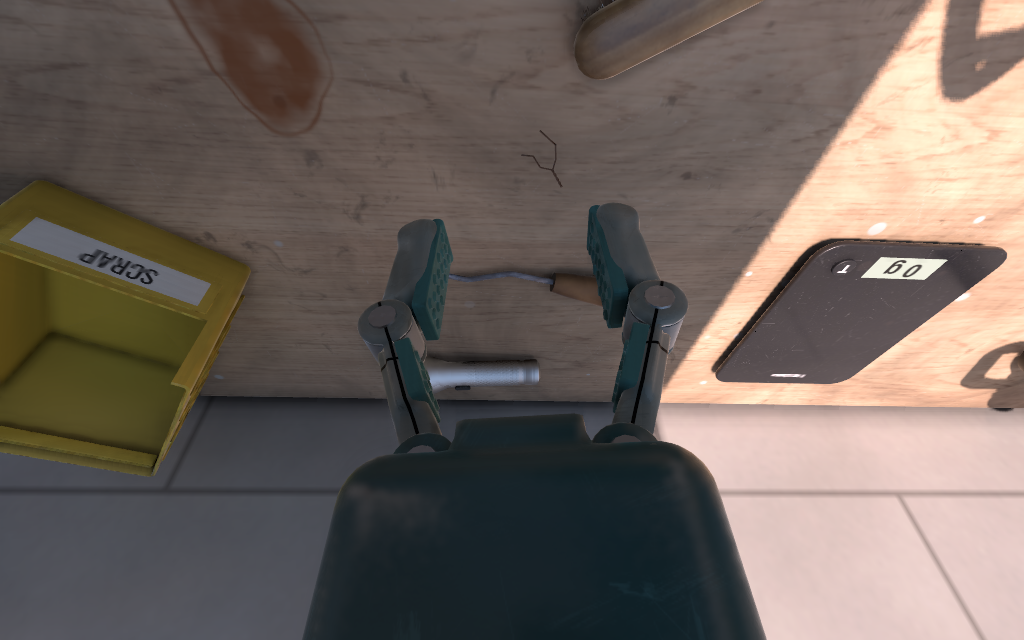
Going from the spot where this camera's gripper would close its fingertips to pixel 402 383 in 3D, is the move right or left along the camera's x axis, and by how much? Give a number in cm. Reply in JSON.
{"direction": "left", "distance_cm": 2.4}

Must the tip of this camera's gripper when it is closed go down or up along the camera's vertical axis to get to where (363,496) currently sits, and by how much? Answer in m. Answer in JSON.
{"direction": "down", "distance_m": 0.045}

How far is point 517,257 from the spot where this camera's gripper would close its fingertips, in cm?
24.8

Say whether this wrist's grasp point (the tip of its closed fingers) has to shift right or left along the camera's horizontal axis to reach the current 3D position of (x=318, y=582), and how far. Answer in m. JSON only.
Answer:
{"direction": "left", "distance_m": 0.027}

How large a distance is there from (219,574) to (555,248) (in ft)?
1.571

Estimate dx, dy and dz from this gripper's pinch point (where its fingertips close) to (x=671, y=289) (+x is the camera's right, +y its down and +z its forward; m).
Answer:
(0.034, 0.013, -0.025)

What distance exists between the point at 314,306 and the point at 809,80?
43.5cm

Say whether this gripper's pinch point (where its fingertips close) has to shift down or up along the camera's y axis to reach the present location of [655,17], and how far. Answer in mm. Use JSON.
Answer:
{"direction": "up", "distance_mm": 126}

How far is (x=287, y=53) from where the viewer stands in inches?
9.37

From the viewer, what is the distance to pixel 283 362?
0.487m

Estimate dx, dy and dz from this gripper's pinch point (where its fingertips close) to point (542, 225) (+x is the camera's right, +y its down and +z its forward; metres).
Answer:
(0.023, -0.058, 0.218)

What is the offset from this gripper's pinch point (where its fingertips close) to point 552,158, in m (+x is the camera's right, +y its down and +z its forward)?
(0.027, -0.095, 0.173)

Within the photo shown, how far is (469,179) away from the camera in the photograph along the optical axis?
0.995ft

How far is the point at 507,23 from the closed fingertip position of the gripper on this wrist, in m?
0.183

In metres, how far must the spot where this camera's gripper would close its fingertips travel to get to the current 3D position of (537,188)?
0.208

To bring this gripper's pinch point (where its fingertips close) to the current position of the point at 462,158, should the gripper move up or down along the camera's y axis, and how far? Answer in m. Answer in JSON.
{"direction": "up", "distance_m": 0.095}

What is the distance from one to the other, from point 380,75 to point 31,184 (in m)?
0.271

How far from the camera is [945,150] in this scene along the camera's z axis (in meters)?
0.291

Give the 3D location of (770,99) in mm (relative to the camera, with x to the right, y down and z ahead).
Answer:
(165, -141, 262)

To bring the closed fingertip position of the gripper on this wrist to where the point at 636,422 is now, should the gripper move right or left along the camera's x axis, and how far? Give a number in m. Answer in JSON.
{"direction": "right", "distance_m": 0.022}
